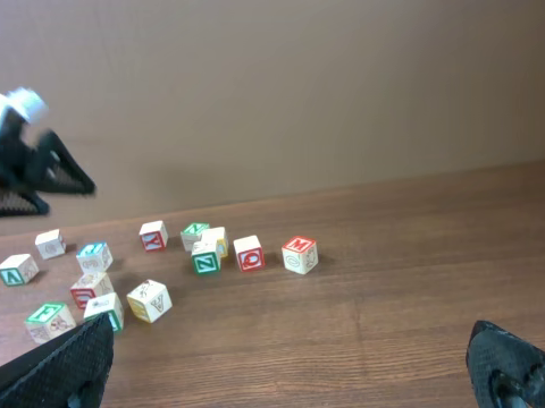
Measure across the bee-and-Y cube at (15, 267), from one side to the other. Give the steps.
Actual span ≈ 4.0 cm
Edge pixels: (9, 258), (26, 282)
Apparent span = sqrt((26 - 9)^2 + (282 - 258)^2) = 29 px
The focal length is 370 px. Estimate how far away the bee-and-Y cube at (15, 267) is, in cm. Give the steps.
Distance from the camera = focal length * actual span / apparent span = 370 * 4.0 / 29 = 51.0 cm
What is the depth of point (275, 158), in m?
0.61
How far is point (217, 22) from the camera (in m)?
0.52
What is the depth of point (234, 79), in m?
0.56
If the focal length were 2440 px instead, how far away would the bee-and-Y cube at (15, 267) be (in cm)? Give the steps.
Distance from the camera = focal length * actual span / apparent span = 2440 * 4.0 / 29 = 336.6 cm
